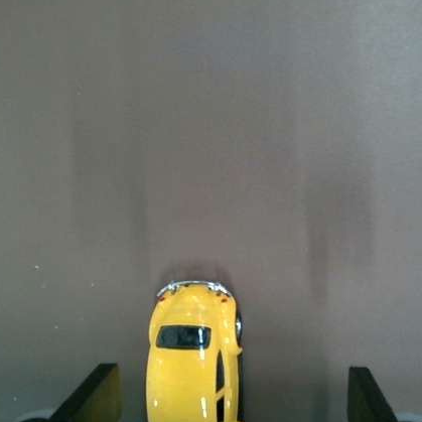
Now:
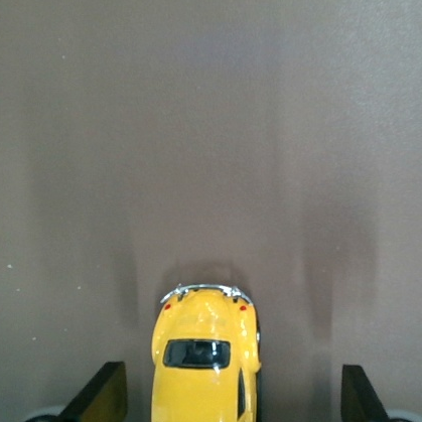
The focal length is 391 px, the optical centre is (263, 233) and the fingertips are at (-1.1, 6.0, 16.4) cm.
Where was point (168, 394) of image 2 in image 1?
[161, 372]
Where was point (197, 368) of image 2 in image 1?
[184, 348]
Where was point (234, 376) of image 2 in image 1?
[214, 356]
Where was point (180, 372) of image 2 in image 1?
[170, 352]
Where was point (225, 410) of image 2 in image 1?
[206, 385]
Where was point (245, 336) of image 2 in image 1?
[225, 324]
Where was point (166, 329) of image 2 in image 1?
[160, 318]
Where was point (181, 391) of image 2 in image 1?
[171, 369]
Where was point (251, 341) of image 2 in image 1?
[230, 329]
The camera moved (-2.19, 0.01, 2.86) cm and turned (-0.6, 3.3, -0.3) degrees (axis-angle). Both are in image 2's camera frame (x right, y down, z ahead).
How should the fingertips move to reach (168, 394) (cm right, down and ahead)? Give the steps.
In image 1: (161, 372)
Lens distortion: small
Without the rotation = (161, 372) rotated by (0.6, -3.3, 0.3) degrees = (136, 369)
Disparity in x = 136 - 168 = -32 px
Pixels from centre = 136 - 263 = -127 px
Depth = (focal length × move right - pixels from centre × move ahead) / disparity = (391 × (-2.19) - (-127) × 2.86) / (-32) = (-856.29 - (-363.22)) / (-32) = -493.07 / (-32) = 15.4 cm
Right of the camera = (x - centre x) × depth / focal length = (168 - 263) × 15.4 / 391 = -3.7 cm
Down from the camera = (y - centre y) × depth / focal length = (394 - 233) × 15.4 / 391 = 6.3 cm
From the fingertips = (right, down, depth) - fingertips = (-3.7, 6.3, 15.4) - (-1.1, 6.0, 16.4) = (-2.6, 0.3, -1.0) cm
Between the fingers? maybe
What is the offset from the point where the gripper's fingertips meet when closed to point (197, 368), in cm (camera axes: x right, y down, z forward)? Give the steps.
In image 1: (184, 348)
Lens distortion: small
Without the rotation = (184, 348) rotated by (0.6, -3.3, 0.3) degrees = (160, 345)
Disparity in x = 160 - 197 = -37 px
Pixels from centre = 160 - 263 = -103 px
Depth = (focal length × move right - pixels from centre × move ahead) / disparity = (391 × (-2.19) - (-103) × 2.86) / (-37) = (-856.29 - (-294.58)) / (-37) = -561.71 / (-37) = 15.2 cm
Right of the camera = (x - centre x) × depth / focal length = (197 - 263) × 15.2 / 391 = -2.6 cm
Down from the camera = (y - centre y) × depth / focal length = (368 - 233) × 15.2 / 391 = 5.2 cm
From the fingertips = (right, down, depth) - fingertips = (-2.6, 5.2, 15.2) - (-1.1, 6.0, 16.4) = (-1.5, -0.8, -1.2) cm
Between the fingers? yes
